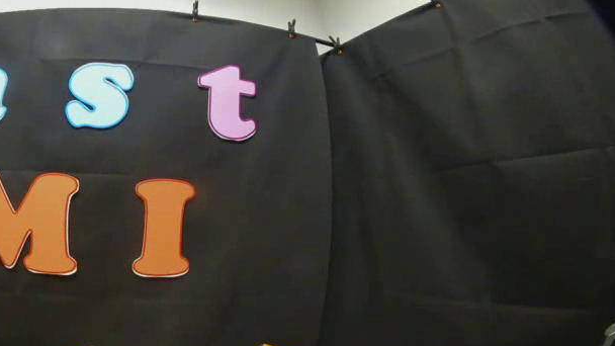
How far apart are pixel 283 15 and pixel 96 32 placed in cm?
83.7

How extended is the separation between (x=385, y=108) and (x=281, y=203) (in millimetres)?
482

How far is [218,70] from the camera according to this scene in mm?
935

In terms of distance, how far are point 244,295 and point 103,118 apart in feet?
2.26

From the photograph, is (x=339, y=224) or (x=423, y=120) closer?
(x=423, y=120)

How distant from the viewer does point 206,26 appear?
3.110 ft

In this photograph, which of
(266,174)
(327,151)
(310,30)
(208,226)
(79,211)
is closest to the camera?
(79,211)

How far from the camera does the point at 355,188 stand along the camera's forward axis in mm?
1044

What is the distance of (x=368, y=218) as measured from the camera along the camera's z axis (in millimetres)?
974

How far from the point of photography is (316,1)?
1496 millimetres

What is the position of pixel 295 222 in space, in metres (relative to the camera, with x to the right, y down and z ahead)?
(-0.033, 0.168, 0.984)

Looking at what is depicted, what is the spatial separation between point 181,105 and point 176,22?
0.35 m

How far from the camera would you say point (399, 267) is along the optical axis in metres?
0.84

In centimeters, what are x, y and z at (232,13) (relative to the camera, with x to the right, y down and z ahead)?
(-23.1, -72.8, 113.1)

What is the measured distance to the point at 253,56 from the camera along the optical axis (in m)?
1.02

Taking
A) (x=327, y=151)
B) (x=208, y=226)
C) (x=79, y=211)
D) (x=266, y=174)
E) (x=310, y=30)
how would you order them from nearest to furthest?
(x=79, y=211), (x=208, y=226), (x=266, y=174), (x=327, y=151), (x=310, y=30)

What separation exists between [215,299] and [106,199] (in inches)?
17.13

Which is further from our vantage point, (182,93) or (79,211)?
(182,93)

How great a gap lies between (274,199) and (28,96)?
787 millimetres

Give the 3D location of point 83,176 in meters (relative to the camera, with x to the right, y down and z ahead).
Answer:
(-0.546, -0.001, 0.657)

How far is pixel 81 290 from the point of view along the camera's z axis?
0.60 m

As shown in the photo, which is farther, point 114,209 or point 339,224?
point 339,224

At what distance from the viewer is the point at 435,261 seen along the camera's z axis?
768 mm
